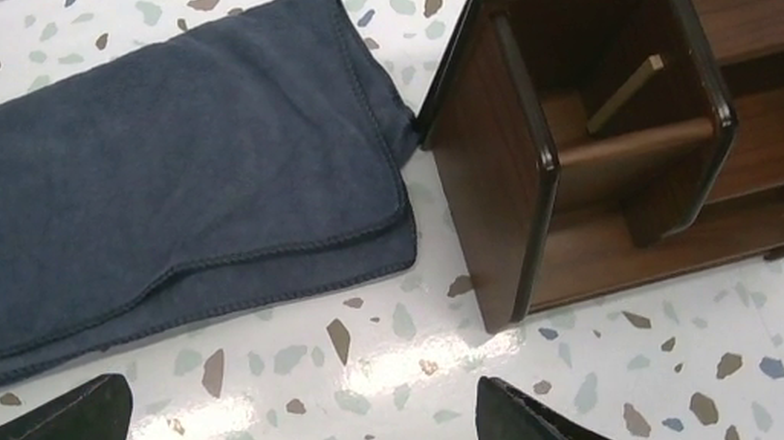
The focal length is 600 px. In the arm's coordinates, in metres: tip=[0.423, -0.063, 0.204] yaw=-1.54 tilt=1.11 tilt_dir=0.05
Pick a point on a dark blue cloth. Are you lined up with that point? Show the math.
Dark blue cloth: at (207, 176)
Going straight down, the gripper lands at: (323, 423)
Error right in the image ≈ -0.070 m
Error up in the image ≈ 0.143 m
Image right, in the arm's axes = (cos(yaw), sin(yaw)) = (cos(-1.54), sin(-1.54)) = (0.031, -1.000)
Image up, in the arm's axes = (-sin(yaw), cos(yaw)) = (1.000, 0.031)
Move = error right × image right + error up × image up = -0.070 × (0.031, -1.000) + 0.143 × (1.000, 0.031) = (0.141, 0.074) m
New position = tip + move = (0.423, -0.063) + (0.141, 0.074) = (0.564, 0.011) m
Distance to move = √(0.141² + 0.074²) = 0.159 m
Lined up (within 0.02 m)? 0.159 ≥ 0.02, so no
